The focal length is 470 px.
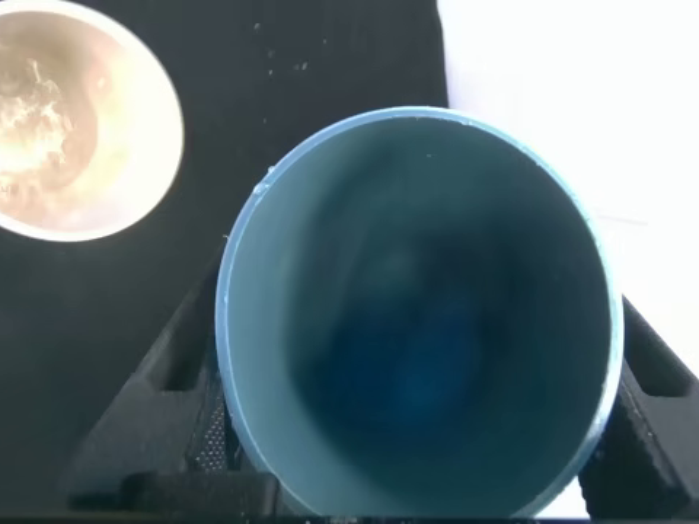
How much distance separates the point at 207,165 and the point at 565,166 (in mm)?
361

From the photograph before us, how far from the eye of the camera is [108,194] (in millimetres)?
205

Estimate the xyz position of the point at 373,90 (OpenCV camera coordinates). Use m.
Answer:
(0.021, -0.148, 0.410)

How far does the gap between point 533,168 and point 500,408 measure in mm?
55

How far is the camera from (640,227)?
474mm

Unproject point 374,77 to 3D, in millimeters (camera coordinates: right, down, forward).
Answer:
(22, -158, 406)

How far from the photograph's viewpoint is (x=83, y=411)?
293 mm

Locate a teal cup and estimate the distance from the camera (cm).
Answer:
[421,315], 13.0 cm

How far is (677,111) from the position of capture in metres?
0.41

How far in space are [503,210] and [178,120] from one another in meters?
0.14

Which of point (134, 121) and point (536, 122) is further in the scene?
point (536, 122)

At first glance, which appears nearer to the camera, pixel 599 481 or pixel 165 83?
pixel 599 481

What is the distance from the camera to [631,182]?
18.03 inches

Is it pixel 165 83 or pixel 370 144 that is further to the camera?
pixel 165 83

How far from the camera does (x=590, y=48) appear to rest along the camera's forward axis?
1.397ft

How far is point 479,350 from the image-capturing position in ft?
0.40

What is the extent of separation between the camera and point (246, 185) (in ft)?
1.14

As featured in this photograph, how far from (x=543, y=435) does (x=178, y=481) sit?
0.205ft
